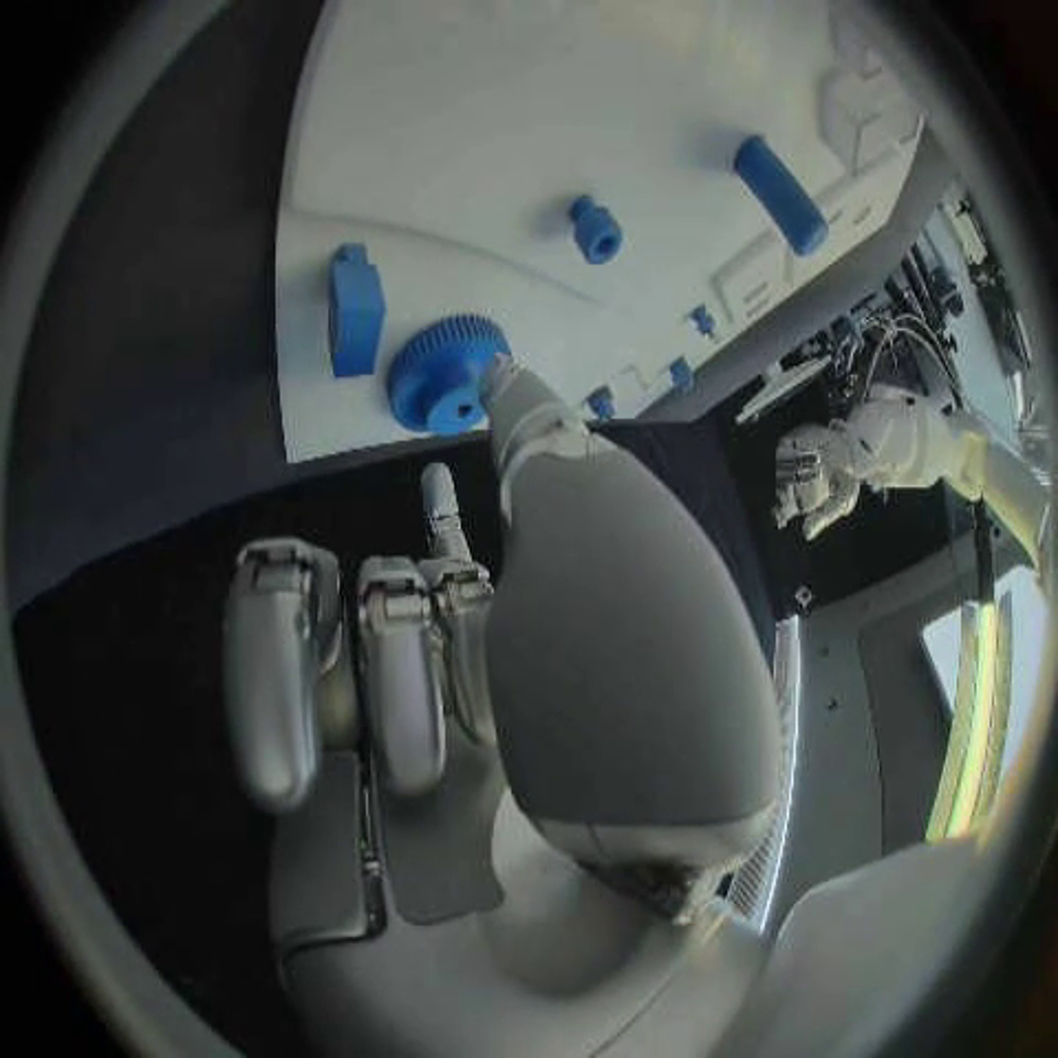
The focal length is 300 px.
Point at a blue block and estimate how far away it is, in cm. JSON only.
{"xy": [358, 307], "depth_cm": 5.6}
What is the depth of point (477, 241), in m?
0.067
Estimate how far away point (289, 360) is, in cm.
7.8
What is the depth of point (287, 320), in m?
0.066
